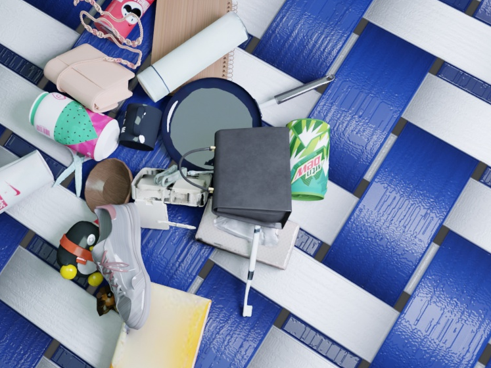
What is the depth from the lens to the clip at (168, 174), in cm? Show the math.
Edge pixels: (155, 184), (186, 168)
True span across the view ≈ 6.4 cm
Span in pixels = √((186 − 155)² + (184 − 168)²) = 35 px
Focal length ≈ 600 px
Depth = focal length × true span ÷ span in pixels = 600 × 6.4 ÷ 35 = 109.7 cm
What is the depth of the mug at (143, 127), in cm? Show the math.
Edge pixels: (144, 104), (136, 149)
True span across the view ≈ 9.0 cm
Span in pixels = √((144 − 136)² + (149 − 104)²) = 46 px
Depth = focal length × true span ÷ span in pixels = 600 × 9.0 ÷ 46 = 117.4 cm
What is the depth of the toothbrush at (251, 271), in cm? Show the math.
Edge pixels: (257, 225), (246, 317)
True span across the view ≈ 17.0 cm
Span in pixels = √((257 − 246)² + (317 − 225)²) = 93 px
Depth = focal length × true span ÷ span in pixels = 600 × 17.0 ÷ 93 = 109.7 cm
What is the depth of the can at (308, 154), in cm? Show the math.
Edge pixels: (308, 118), (308, 200)
True span across the view ≈ 15.6 cm
Span in pixels = 200 − 118 = 82 px
Depth = focal length × true span ÷ span in pixels = 600 × 15.6 ÷ 82 = 114.1 cm
